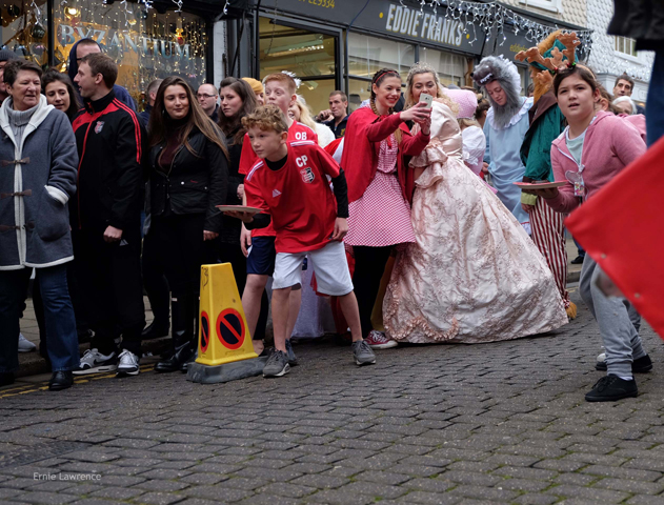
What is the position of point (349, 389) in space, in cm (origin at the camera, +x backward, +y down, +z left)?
(-502, 78, -10)

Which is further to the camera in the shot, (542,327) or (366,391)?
(542,327)

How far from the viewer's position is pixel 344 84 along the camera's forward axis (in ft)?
51.4

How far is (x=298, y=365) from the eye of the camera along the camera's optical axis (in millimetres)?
6039

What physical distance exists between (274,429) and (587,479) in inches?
59.3

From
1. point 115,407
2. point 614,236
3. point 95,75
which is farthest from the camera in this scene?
point 95,75

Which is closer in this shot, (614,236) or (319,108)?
(614,236)

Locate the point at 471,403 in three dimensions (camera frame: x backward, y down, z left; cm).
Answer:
(-452, 77, -72)

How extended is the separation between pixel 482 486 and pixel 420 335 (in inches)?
141

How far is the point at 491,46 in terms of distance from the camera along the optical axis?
1970 cm

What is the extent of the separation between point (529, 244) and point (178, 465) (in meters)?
4.23

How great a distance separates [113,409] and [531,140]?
4.45 meters

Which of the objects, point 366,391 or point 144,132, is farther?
point 144,132

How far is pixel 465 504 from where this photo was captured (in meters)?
3.05

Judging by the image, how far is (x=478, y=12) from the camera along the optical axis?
1848 cm

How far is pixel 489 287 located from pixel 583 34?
55.2 ft

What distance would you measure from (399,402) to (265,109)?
6.83 feet

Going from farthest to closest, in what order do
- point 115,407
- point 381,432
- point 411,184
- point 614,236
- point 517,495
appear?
point 411,184 > point 115,407 > point 381,432 > point 517,495 > point 614,236

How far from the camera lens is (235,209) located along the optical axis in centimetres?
514

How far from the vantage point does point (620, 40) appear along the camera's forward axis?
81.0 ft

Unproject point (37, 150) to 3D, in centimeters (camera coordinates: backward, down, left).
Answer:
(-559, -64, 187)

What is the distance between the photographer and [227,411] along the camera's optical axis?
461 centimetres

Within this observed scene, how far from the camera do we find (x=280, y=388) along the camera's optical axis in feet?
17.1
